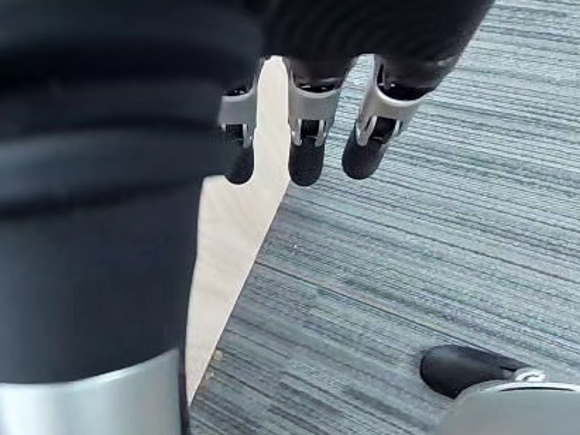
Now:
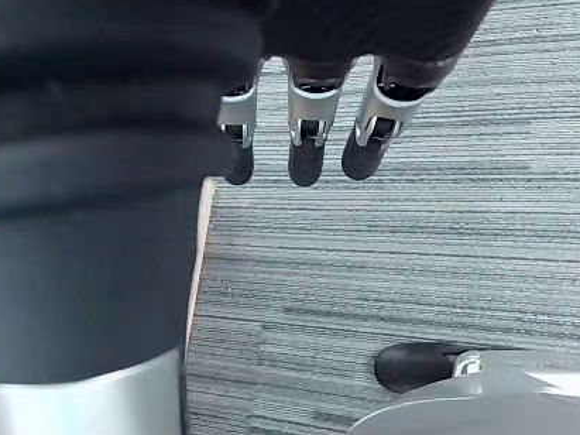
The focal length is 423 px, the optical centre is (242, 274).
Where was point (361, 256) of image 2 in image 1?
[441, 248]
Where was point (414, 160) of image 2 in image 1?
[529, 161]
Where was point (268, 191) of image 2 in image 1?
hidden
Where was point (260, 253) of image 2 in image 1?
[335, 219]
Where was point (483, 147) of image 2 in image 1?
out of view
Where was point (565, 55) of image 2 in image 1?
out of view
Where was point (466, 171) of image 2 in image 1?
out of view
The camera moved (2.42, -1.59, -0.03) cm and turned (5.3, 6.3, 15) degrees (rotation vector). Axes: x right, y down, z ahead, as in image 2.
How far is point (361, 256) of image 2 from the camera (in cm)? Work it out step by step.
Same point in image 1: (441, 248)
Lens distortion: small
Without the rotation = (441, 248) rotated by (-5.3, -6.3, -15) degrees = (378, 245)
Shift in x = 378 − 361 = 17 px
Pixels from centre = 378 − 242 = 136 px
Depth = (focal length × move right − pixels from centre × move ahead) ÷ shift = (423 × 2.42 − 136 × (-0.03)) ÷ 17 = (1023.66 − (-4.08)) ÷ 17 = 1027.74 ÷ 17 = 60.5 cm
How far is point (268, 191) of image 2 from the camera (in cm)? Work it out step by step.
Same point in image 1: hidden, so can't triangulate
Depth ≈ 67.2 cm
